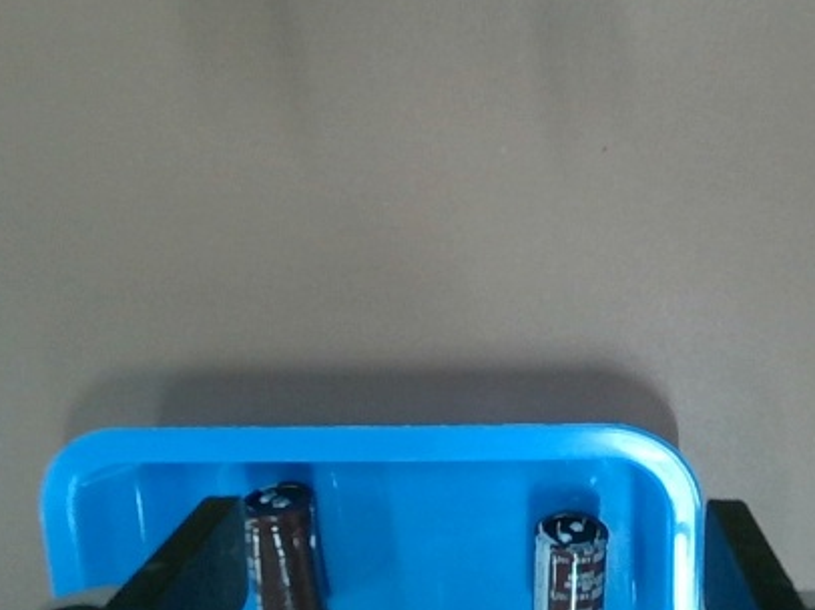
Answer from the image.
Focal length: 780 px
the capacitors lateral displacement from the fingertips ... right by 3.0 centimeters
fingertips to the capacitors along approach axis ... 13.2 centimeters
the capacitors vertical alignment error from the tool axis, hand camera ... down by 8.0 centimeters
